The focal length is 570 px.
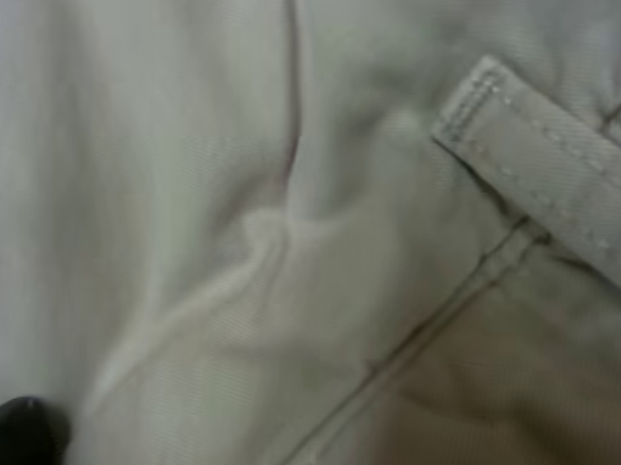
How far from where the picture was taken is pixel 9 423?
0.282 feet

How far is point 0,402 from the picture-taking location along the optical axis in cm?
10.0

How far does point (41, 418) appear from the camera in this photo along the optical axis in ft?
0.31

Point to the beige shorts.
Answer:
[109, 140]

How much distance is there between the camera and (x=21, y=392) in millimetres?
99
